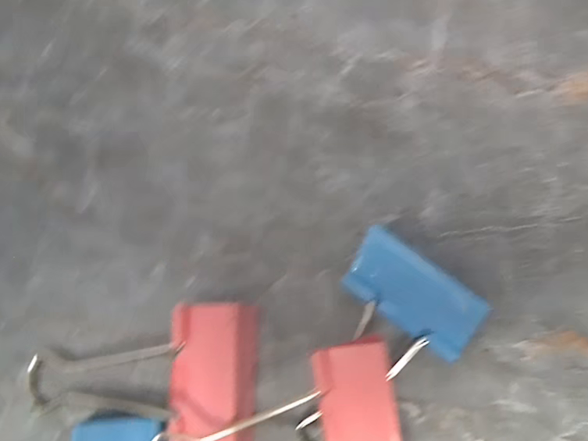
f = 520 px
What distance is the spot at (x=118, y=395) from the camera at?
21.9 centimetres
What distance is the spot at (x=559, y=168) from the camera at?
19.5 centimetres
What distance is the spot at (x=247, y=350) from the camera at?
20.2 centimetres
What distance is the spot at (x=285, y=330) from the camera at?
20.9 centimetres
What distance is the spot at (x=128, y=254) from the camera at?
22.8 centimetres
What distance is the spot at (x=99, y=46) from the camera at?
24.7 centimetres
